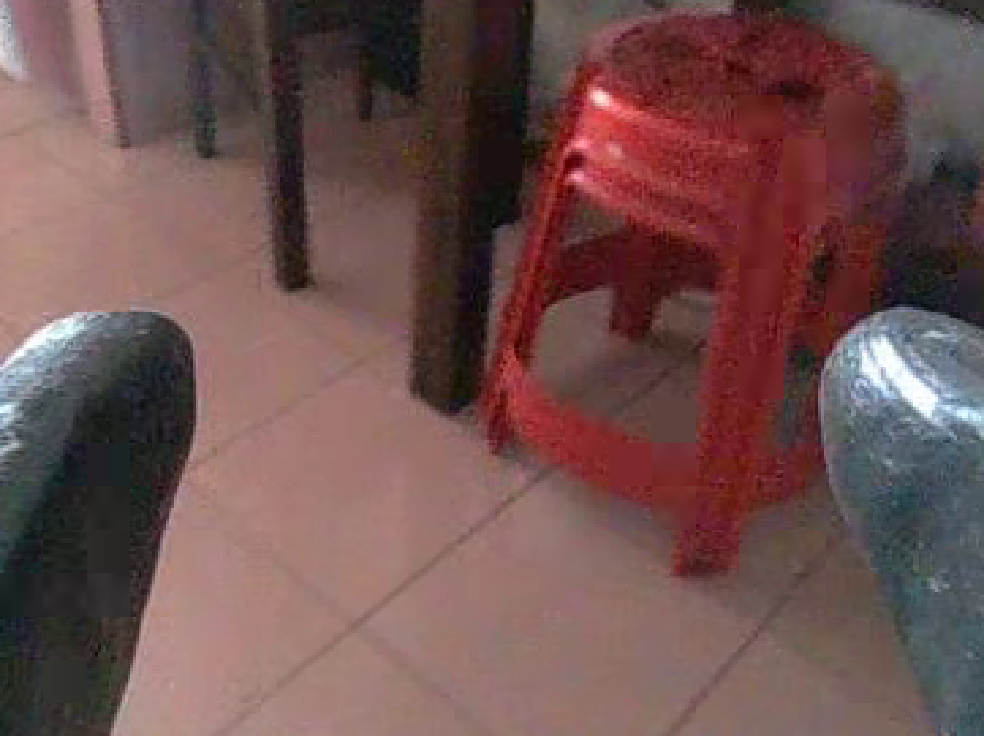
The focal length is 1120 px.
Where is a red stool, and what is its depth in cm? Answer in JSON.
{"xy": [740, 137], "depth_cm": 89.6}
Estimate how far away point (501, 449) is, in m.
1.207
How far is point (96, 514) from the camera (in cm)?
7.6
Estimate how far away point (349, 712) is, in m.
0.951
